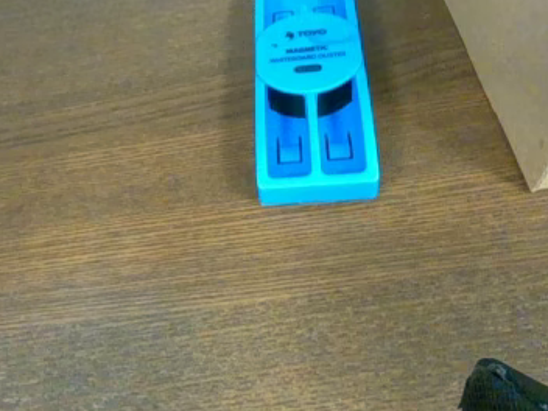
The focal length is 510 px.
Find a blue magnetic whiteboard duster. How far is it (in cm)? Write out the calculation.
Pixel: (316, 140)
Edges: (256, 92), (366, 83)
Span in the image = √((366 − 256)² + (92 − 83)²) = 110 px
Real span ≈ 5.0 cm
Distance = focal length × real span ÷ span in the image = 510 × 5.0 ÷ 110 = 23.2 cm
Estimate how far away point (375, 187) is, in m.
0.215
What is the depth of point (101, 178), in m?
0.258
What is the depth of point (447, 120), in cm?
24.1
